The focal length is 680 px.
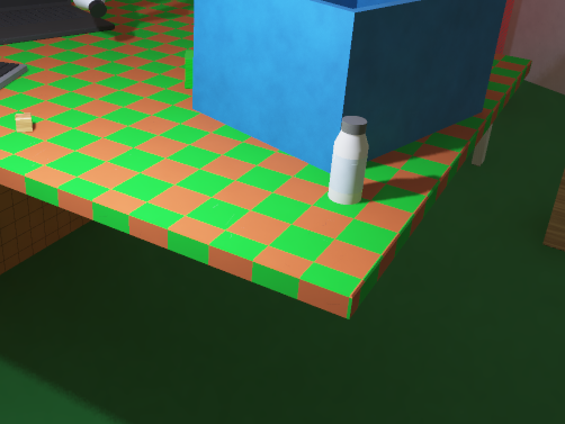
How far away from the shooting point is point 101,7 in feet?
3.892

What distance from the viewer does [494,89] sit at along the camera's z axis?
1.284 m

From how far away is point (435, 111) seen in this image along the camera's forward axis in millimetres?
1043

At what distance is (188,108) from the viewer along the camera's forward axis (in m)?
1.080

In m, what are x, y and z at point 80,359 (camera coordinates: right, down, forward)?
(-0.497, 0.362, 1.685)

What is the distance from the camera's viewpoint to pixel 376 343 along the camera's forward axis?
1.824m

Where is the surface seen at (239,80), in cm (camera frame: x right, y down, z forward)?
(-6.3, -19.3, 98.1)

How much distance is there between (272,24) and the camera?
0.898 metres

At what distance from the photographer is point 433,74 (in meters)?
0.996

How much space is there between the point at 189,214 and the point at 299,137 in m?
0.220

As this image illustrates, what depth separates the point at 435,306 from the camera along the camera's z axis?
198.5 cm

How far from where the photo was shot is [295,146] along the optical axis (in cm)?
94.3

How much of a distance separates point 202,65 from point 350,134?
1.100 ft

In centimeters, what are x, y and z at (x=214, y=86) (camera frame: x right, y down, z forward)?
(-10.4, -19.3, 102.4)
